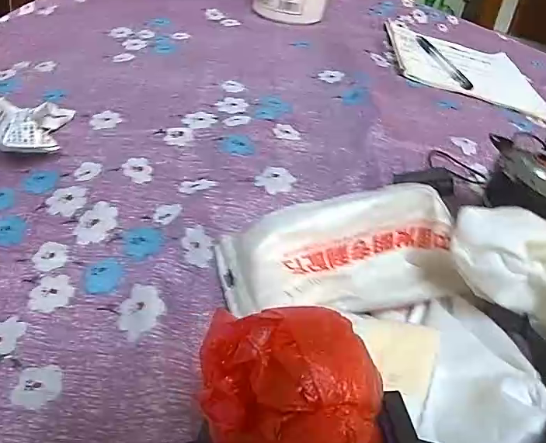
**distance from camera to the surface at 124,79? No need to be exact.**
About 36 centimeters.

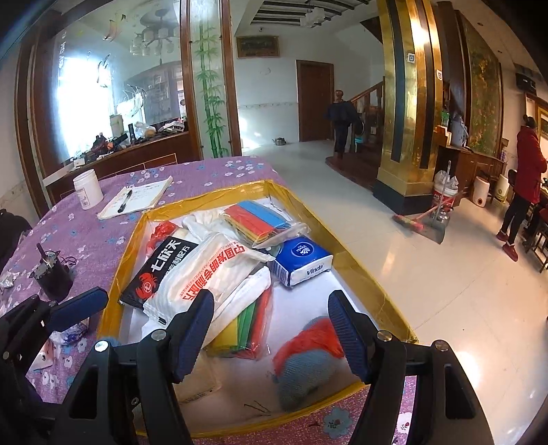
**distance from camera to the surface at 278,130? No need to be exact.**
About 451 centimeters.

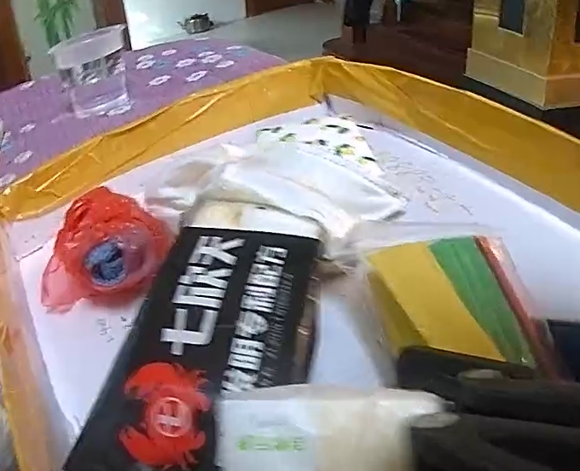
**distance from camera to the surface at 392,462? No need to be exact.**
About 9 centimeters.

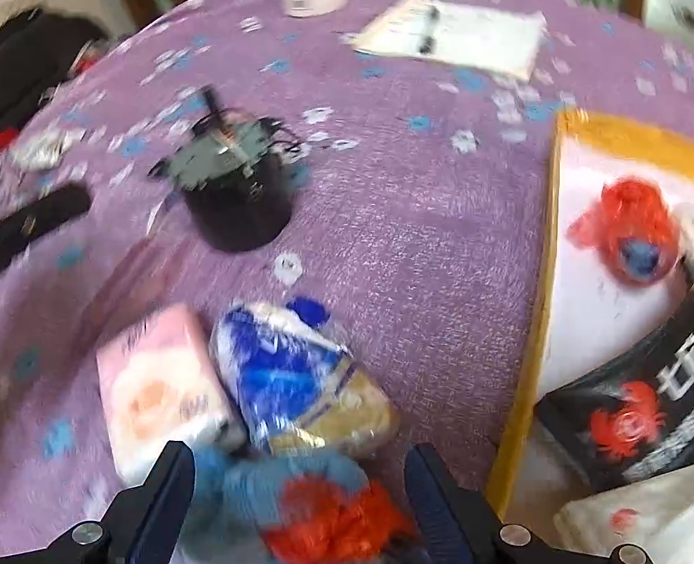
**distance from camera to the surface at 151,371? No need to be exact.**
About 17 centimeters.

